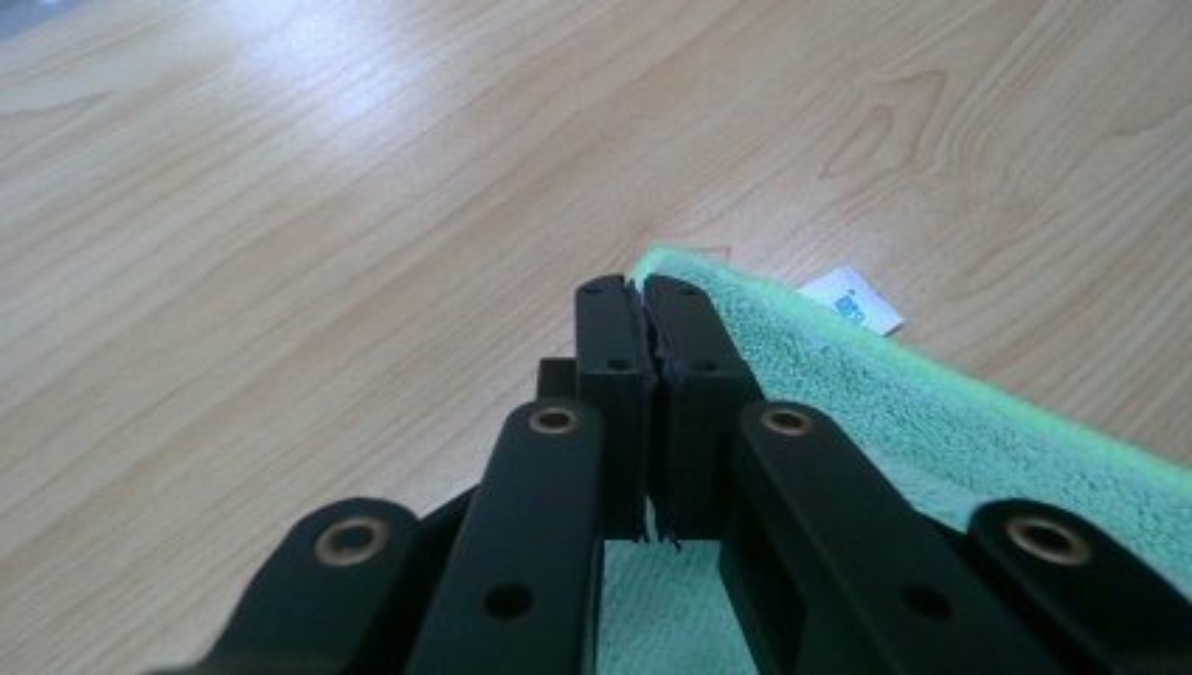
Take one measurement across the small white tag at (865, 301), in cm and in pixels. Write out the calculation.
Actual size ≈ 2.2 cm
Edge pixels: (822, 278), (901, 321)
Size in the image = √((901 − 822)² + (321 − 278)²) = 90 px
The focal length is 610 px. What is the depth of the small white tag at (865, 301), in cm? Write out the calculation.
Distance from the camera = focal length × actual size / size in the image = 610 × 2.2 / 90 = 14.9 cm
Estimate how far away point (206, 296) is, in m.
0.158
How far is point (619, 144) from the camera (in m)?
0.178
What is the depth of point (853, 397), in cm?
13.4
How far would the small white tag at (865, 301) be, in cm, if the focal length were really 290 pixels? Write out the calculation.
Distance from the camera = focal length × actual size / size in the image = 290 × 2.2 / 90 = 7.1 cm
